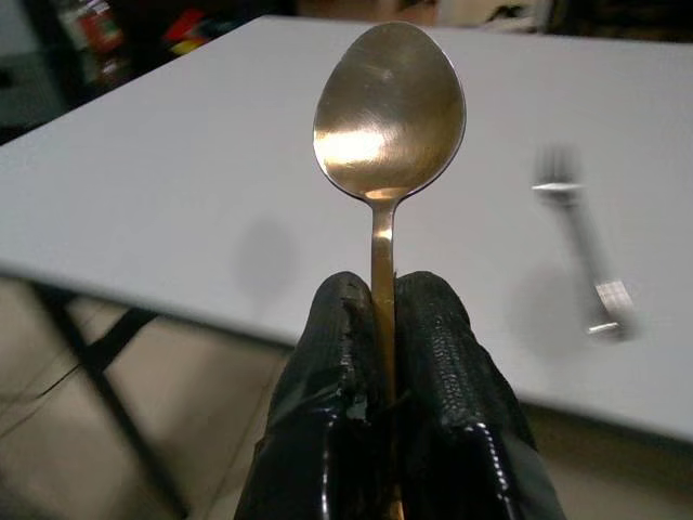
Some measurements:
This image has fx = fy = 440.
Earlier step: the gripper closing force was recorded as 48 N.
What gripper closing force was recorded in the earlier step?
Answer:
The recorded closing force was 48 N.
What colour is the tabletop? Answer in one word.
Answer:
White
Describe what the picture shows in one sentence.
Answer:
A black gripper holds a metal spoon upright in front of a white table, with a fork lying on the table to the right.
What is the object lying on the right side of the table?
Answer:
It is a metal fork.
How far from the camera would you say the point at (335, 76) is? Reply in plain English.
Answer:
The camera sees the point at (335, 76) at a depth of 5.0 inches.
